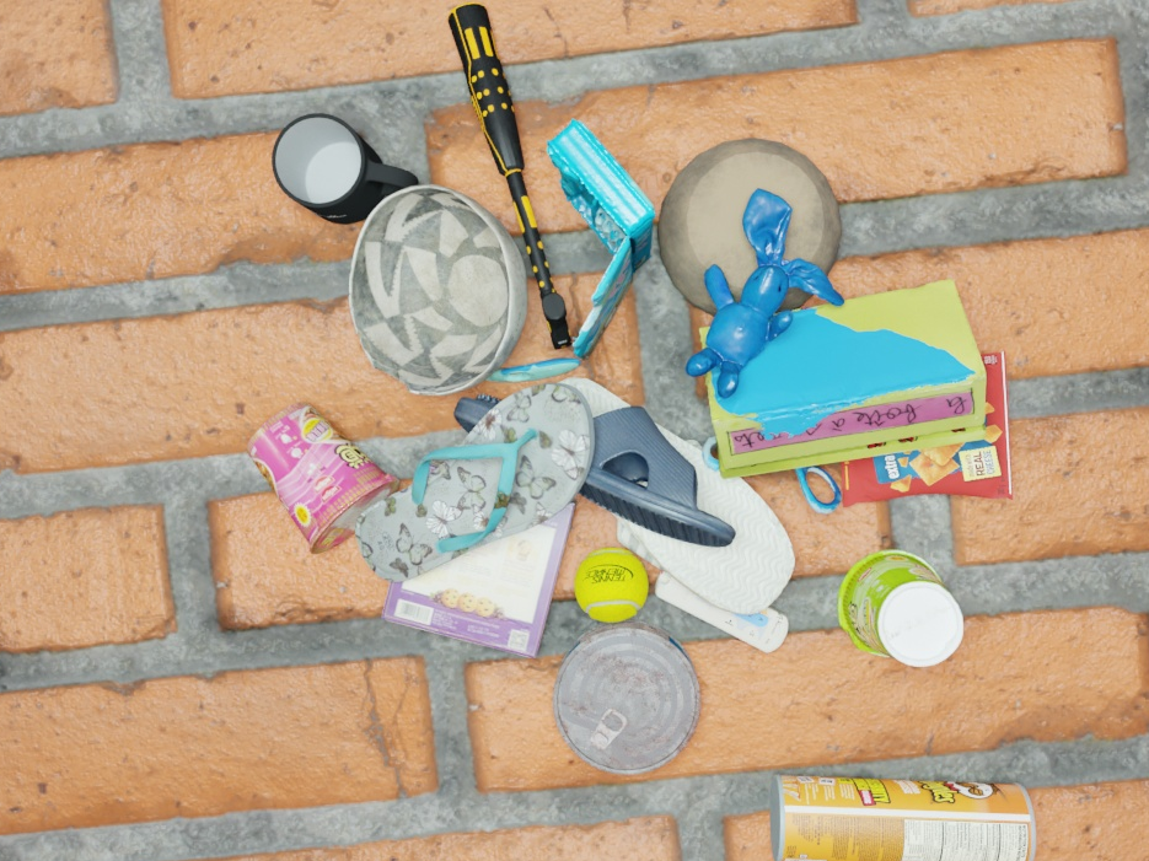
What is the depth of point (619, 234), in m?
0.86
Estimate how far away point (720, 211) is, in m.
0.94
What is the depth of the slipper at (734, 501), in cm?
99.9
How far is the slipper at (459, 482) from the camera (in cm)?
91.2
